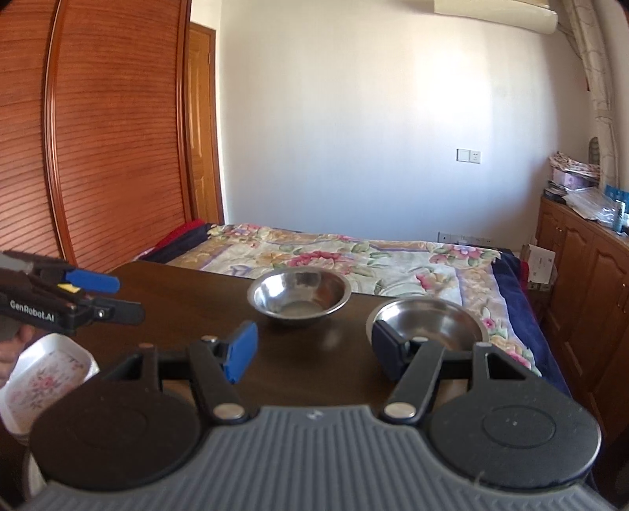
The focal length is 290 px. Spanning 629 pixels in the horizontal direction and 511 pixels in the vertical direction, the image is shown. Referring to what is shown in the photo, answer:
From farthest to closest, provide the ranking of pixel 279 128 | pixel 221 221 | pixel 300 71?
pixel 221 221 > pixel 279 128 > pixel 300 71

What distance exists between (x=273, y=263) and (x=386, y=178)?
1.150 m

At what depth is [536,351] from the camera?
606 millimetres

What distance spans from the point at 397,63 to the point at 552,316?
6.201ft

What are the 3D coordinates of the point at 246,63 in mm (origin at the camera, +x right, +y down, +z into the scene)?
(-574, -1555, 1890)

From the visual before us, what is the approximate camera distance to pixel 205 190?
213.6 cm

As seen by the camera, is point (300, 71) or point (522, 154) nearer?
point (522, 154)

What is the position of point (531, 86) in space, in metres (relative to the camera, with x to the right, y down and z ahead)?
(1.454, -1.165, 1.289)

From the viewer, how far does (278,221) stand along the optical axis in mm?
2324

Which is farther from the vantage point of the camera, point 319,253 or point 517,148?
point 517,148

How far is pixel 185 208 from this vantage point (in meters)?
1.328

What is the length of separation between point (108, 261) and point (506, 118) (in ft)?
7.744

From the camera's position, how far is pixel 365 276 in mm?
1051

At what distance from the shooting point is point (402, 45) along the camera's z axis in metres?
1.514

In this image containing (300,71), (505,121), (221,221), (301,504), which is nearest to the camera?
(301,504)

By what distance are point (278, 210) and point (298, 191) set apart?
23.6 cm

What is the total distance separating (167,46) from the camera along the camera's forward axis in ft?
3.120

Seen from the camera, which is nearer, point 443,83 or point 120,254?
point 120,254

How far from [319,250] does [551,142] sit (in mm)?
1780

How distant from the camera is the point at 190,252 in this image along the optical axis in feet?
3.896

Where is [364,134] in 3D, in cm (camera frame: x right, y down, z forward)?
(32.0, -84.9, 185.5)

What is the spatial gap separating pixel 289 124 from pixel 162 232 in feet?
4.215

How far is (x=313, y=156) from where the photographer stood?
2.033m
